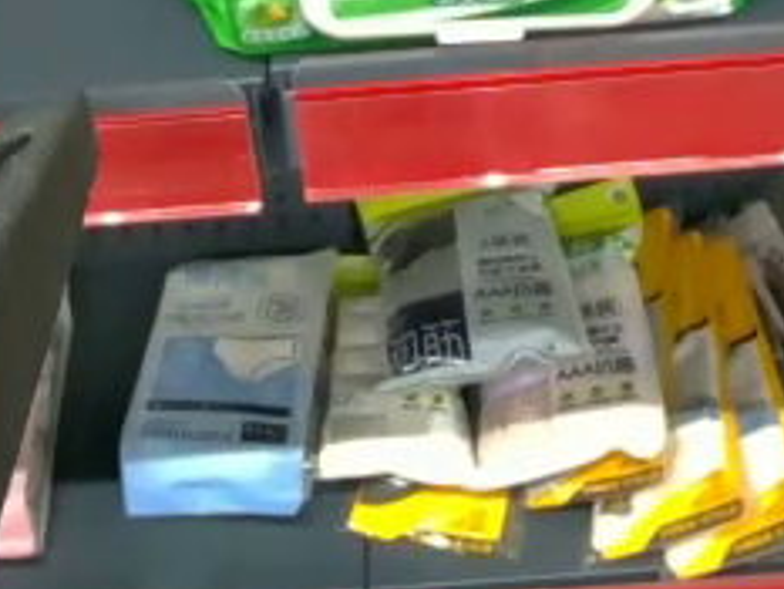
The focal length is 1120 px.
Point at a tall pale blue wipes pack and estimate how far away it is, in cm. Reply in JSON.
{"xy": [220, 408], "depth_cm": 72.7}
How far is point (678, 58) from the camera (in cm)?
37.7
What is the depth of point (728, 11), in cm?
38.6
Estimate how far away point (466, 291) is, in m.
0.716
